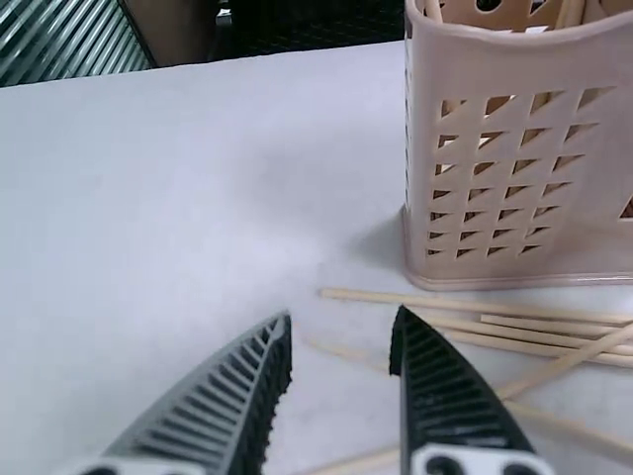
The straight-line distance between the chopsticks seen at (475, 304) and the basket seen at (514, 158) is 3.5 in.
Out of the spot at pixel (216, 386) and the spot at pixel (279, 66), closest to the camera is the spot at pixel (216, 386).
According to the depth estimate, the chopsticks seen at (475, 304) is 9.1 in from the camera.
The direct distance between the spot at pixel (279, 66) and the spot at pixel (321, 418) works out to 11.2 in.
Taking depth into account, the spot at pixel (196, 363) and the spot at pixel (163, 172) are 5.9 in apart.
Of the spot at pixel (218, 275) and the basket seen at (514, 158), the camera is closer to the basket seen at (514, 158).
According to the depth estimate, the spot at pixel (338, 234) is 10.7 in from the camera.
